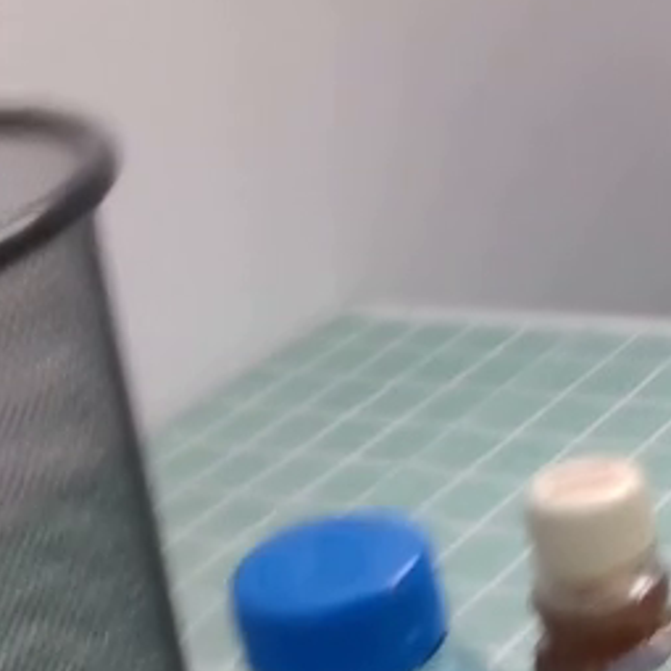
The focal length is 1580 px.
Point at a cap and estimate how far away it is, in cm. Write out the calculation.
Pixel: (338, 601)
Endpoints: (240, 628), (437, 584)
Size in the image = sqrt((437 - 240)**2 + (628 - 584)**2) = 202 px
Physical size ~ 3.8 cm
Distance from the camera = focal length * physical size / size in the image = 1580 * 3.8 / 202 = 29.7 cm
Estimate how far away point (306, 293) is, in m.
1.038
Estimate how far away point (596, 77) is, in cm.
124.4
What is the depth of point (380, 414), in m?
0.895
